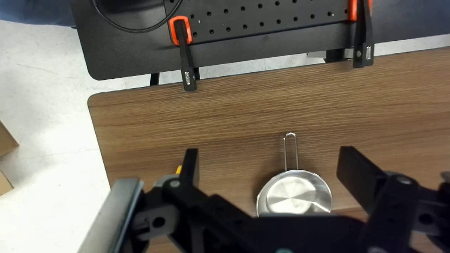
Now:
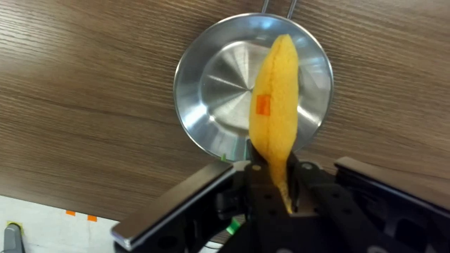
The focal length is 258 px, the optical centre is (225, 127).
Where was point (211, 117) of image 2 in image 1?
hidden
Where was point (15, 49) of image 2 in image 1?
hidden
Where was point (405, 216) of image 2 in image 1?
on the gripper
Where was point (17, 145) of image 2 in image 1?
out of view
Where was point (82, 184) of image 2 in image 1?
out of view
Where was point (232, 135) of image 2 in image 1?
hidden
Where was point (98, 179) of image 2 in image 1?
out of view
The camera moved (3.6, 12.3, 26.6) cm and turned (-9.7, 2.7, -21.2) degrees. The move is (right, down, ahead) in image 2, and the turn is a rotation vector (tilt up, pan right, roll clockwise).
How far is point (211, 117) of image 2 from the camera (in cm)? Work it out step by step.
Same point in image 1: hidden, so can't triangulate
Depth ≈ 26.2 cm
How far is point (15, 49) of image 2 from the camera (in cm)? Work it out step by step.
Same point in image 1: hidden, so can't triangulate
Depth ≈ 25.1 cm
